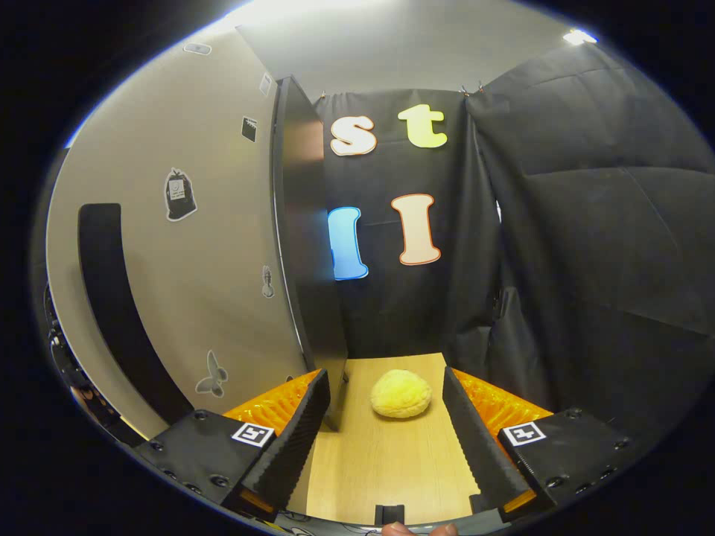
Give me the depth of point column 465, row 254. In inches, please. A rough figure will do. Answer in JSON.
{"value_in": 33}
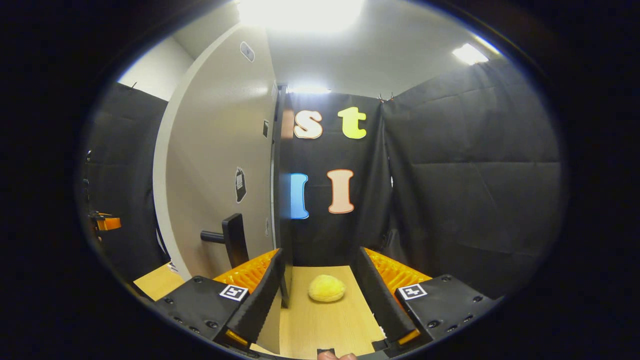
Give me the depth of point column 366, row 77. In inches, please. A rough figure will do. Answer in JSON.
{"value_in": 41}
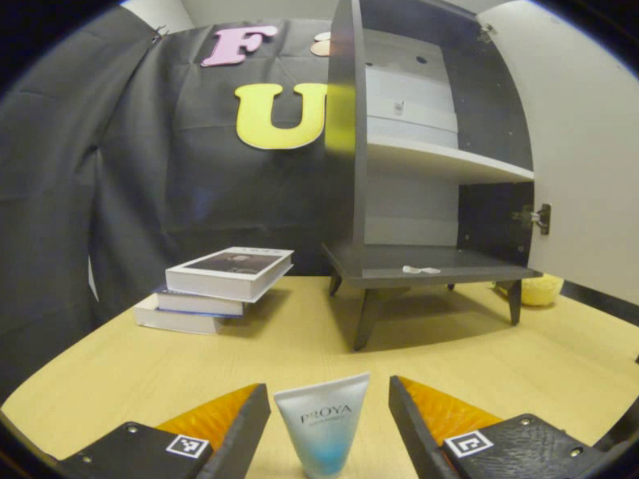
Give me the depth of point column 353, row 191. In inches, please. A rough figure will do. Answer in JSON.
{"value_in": 13}
